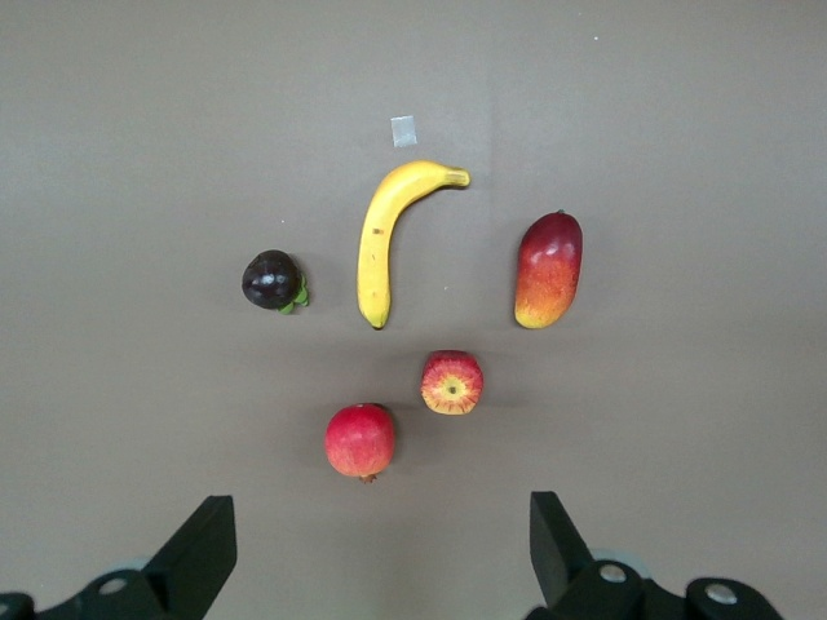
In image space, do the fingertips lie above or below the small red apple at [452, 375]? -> The fingertips appear below the small red apple at [452, 375] in the photo.
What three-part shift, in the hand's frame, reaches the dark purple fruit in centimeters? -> Head 13.7 cm left, 6.3 cm up and 34.9 cm forward.
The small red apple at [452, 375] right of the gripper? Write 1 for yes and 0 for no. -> 1
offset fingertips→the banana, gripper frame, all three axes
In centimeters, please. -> Should be 0.8 cm right, 16.8 cm up and 35.8 cm forward.
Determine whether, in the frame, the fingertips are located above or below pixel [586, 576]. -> The fingertips appear above pixel [586, 576] in the frame.
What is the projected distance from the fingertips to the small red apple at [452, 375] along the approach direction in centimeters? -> It's 34.8 cm.
